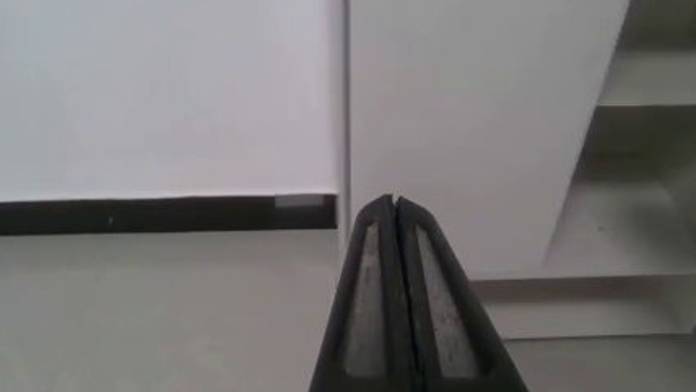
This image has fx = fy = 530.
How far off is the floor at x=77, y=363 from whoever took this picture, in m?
Close to 0.758 meters.
